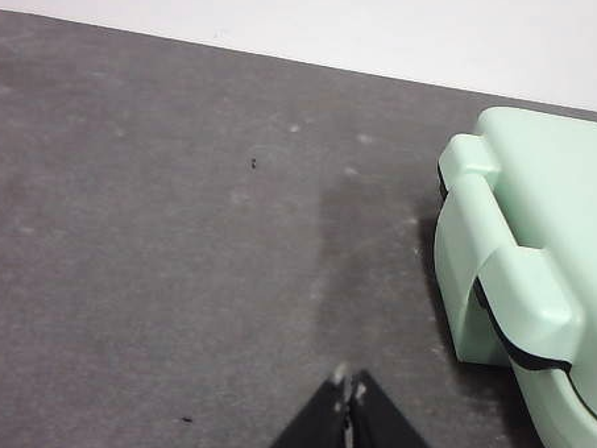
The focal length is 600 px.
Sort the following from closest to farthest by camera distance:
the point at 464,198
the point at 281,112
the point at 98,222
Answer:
the point at 464,198, the point at 98,222, the point at 281,112

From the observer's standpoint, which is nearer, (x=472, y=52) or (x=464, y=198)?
(x=464, y=198)

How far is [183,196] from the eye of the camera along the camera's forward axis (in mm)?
402

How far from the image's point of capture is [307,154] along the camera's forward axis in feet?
1.599

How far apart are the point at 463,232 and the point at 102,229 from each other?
204mm

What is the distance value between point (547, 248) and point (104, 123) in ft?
1.162

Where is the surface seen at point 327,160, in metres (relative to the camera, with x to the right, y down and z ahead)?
(0.023, -0.051, 0.483)

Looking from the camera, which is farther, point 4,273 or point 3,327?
point 4,273

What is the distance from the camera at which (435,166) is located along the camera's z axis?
1.652 feet

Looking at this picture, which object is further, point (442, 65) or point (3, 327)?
point (442, 65)

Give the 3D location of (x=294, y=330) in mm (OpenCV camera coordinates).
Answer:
(-2, 54, 304)

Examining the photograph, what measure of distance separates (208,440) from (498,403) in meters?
0.136

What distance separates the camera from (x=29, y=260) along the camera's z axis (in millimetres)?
325

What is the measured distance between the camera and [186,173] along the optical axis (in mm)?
429

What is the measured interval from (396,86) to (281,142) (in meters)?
0.230

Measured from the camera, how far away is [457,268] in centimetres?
29.5

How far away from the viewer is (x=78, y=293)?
30.7 cm

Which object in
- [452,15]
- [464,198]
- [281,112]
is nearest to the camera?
[464,198]

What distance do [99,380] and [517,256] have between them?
0.185 meters

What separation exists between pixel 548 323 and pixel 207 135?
1.108 ft

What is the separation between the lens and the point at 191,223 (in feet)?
1.235

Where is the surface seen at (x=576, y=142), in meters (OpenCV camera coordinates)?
(0.166, -0.049, 0.347)

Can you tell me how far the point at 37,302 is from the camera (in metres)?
0.297
